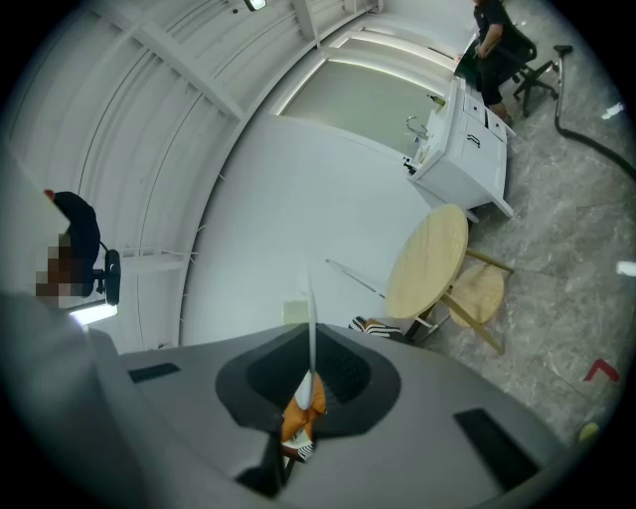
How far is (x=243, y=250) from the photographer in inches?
57.98

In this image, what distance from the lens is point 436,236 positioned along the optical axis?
56.5cm

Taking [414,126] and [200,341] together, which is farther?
[200,341]

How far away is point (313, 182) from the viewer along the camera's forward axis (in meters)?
1.332

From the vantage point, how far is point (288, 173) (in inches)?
53.64

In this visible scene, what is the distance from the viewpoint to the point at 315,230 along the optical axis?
4.436 feet

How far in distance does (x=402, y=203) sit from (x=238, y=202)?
1640 millimetres

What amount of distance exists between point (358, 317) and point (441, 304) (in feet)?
2.600

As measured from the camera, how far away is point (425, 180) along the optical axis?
1068 mm

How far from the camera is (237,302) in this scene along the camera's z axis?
1526 mm

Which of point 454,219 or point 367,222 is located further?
point 367,222

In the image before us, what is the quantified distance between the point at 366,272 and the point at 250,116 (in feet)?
6.932

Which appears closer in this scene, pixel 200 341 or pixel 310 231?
pixel 310 231

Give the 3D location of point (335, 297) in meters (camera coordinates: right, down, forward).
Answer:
(0.143, 0.425, 1.356)

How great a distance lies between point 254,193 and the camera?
1.425 m

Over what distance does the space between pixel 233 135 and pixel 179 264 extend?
1629mm

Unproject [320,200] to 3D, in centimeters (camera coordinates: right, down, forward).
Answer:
(0.5, -46.7, 133.2)

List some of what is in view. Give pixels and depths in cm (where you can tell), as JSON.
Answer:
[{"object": "table", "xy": [426, 260], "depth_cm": 56.6}, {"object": "plate", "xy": [310, 298]}]
